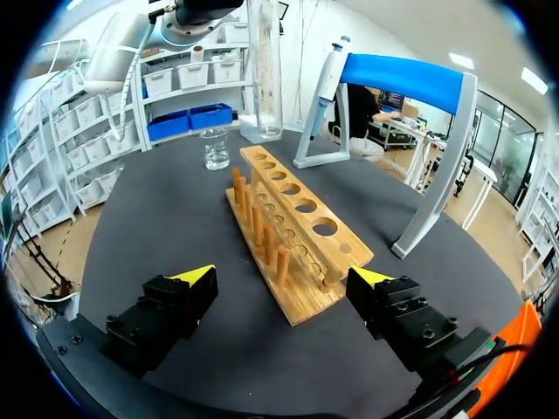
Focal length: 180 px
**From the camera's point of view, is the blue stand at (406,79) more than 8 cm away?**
yep

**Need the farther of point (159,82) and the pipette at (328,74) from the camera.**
point (159,82)

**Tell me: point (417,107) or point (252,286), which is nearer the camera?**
point (252,286)

